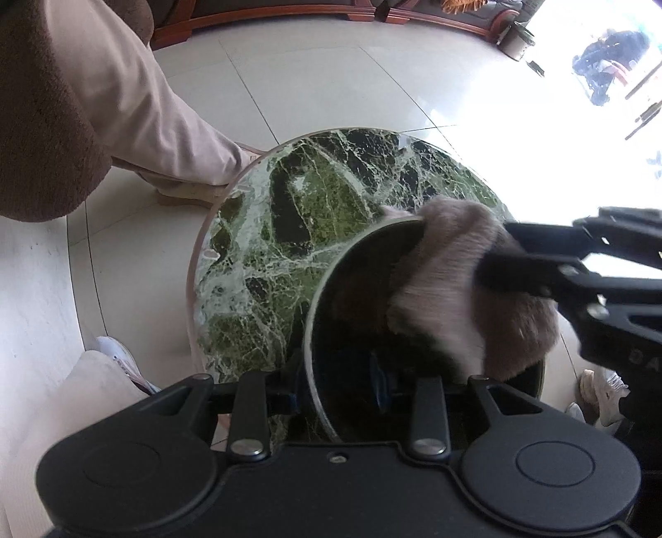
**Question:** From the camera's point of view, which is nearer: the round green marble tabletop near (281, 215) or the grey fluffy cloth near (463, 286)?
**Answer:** the grey fluffy cloth

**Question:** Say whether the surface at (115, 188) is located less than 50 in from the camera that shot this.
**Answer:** Yes

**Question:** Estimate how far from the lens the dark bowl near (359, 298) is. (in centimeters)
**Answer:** Depth: 13.4 cm.

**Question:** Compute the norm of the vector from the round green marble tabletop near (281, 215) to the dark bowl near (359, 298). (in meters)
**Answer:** Estimated: 0.090 m.

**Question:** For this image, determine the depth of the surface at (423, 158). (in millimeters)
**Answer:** Approximately 240 mm.

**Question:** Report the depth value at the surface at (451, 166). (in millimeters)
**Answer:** Estimated at 246 mm.

